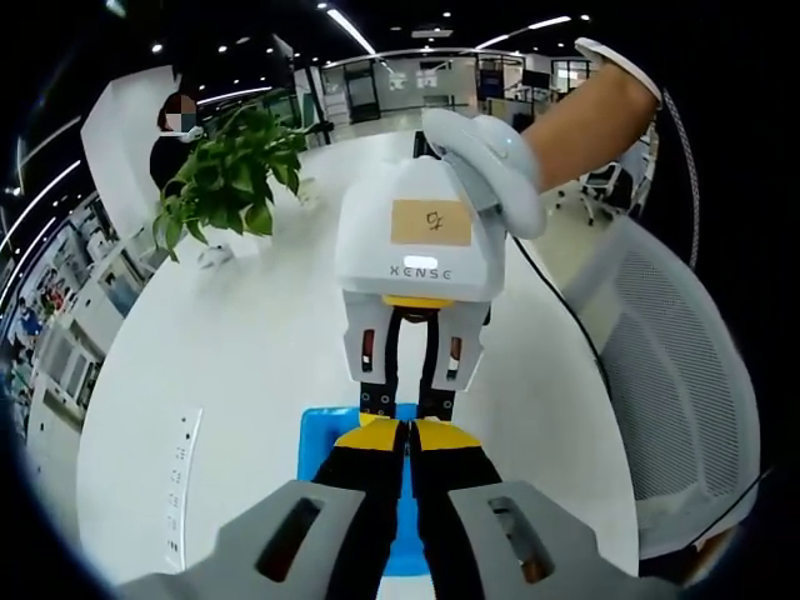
Please say which way the potted green plant must be moved horizontally for it to be centred in this photo. Right.
Which way, closer to the camera or farther from it, must the potted green plant be carried to arrive at the tan sticker? Closer.
Reply with right or left: which side of the tan sticker is the potted green plant on in the image? Left.
